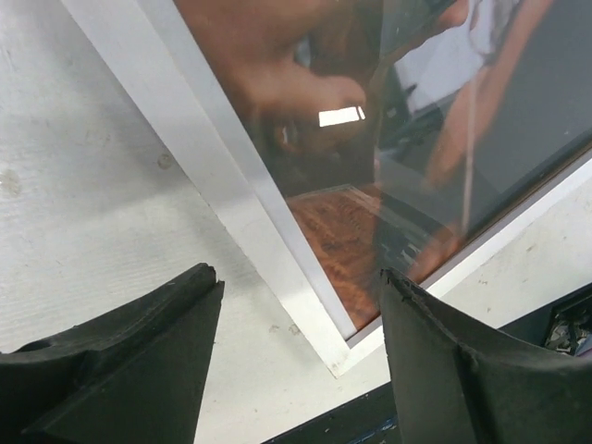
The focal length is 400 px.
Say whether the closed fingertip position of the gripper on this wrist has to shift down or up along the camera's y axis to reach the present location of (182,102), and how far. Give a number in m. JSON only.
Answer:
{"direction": "up", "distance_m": 0.069}

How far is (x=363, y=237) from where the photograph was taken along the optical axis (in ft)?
0.824

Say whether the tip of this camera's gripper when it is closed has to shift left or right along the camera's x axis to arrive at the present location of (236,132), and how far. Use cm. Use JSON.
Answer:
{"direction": "left", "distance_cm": 2.7}

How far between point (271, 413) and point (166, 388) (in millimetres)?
225

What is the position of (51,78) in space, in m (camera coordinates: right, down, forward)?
(-0.089, -0.052, 0.149)

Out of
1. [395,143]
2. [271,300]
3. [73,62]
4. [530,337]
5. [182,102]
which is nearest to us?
[73,62]

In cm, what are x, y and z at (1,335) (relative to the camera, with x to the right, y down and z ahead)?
(-13.3, 5.1, 18.3)

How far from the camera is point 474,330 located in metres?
0.083

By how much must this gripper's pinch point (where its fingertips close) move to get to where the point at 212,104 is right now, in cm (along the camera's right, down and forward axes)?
(-3.7, -7.0, 2.7)

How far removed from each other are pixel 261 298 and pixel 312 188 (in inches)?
2.99

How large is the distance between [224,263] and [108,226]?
0.062 metres

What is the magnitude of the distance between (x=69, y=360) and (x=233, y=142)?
0.445 feet

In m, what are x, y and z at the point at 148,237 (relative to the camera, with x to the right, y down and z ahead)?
(-0.070, 0.007, 0.193)

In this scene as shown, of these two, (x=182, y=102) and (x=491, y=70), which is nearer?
(x=182, y=102)

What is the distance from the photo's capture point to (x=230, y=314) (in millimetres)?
238

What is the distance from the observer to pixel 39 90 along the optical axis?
0.149 meters

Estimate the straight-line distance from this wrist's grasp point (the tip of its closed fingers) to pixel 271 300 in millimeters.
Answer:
104

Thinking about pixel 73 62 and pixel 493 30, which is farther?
pixel 493 30

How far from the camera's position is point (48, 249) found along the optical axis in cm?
17.5

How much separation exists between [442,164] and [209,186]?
152 mm

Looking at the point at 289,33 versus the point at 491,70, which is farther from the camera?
the point at 491,70

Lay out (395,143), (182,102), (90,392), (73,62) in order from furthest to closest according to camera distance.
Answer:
(395,143) > (182,102) > (73,62) > (90,392)

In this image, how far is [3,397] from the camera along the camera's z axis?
51mm

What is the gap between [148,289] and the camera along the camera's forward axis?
205mm

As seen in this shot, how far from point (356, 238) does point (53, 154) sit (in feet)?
0.538

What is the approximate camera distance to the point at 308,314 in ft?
0.797

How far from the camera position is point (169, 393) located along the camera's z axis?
101mm
